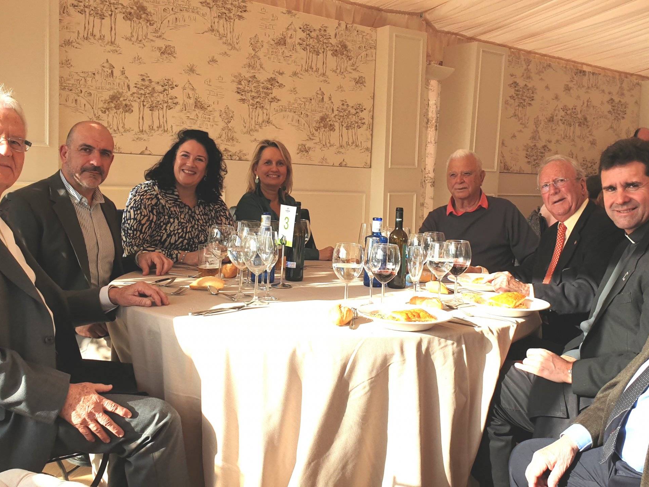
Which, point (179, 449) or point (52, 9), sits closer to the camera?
point (179, 449)

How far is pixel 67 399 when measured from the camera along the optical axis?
155 centimetres

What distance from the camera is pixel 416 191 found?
6741 millimetres

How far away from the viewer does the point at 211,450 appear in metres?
1.66

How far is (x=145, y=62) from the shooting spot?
501 cm

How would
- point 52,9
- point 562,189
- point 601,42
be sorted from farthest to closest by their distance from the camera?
point 601,42
point 52,9
point 562,189

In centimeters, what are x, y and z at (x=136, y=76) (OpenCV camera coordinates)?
(-158, -140, 498)

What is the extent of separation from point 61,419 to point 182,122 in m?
4.04

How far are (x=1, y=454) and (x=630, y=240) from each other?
205cm

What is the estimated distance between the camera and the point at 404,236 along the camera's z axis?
256 centimetres

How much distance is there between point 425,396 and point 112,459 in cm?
91

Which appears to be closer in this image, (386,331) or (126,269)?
(386,331)

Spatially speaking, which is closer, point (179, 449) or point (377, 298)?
point (179, 449)

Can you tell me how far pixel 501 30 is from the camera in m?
6.78

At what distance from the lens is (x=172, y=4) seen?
16.7 ft

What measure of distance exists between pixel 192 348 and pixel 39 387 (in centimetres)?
39

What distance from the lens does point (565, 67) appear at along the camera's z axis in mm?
8140

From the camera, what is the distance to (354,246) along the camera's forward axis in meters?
1.98

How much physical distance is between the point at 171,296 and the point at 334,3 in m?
4.86

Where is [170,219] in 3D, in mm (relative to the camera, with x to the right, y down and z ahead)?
(-793, -122, 3059)

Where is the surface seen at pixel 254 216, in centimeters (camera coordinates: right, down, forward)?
(-41, -16, 348)

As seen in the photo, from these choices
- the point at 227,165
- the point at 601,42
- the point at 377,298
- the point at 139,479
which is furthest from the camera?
the point at 601,42

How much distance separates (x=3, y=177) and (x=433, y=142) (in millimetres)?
6149
